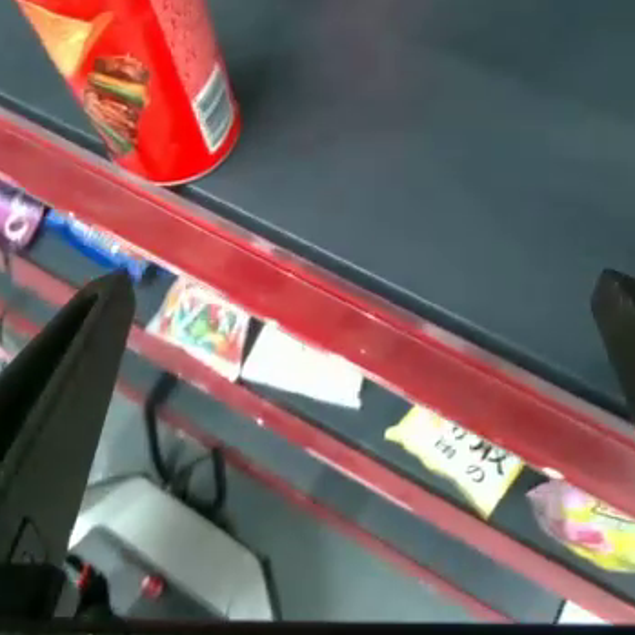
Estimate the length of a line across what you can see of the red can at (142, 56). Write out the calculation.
Real size ≈ 5.9 cm
Edge pixels: (77, 97), (207, 16)
Apparent size = sqrt((207 - 77)^2 + (97 - 16)^2) = 153 px
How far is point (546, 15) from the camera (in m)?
0.31
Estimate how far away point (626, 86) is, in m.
0.29
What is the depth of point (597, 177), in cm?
26.6
